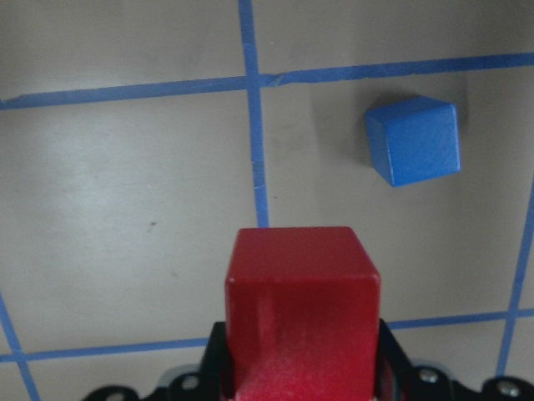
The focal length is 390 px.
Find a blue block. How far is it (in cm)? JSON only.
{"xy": [412, 134], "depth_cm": 26.0}
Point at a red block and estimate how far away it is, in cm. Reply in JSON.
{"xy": [303, 286], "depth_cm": 12.1}
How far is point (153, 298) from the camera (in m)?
0.359
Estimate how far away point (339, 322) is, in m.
0.124
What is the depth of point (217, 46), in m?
0.282
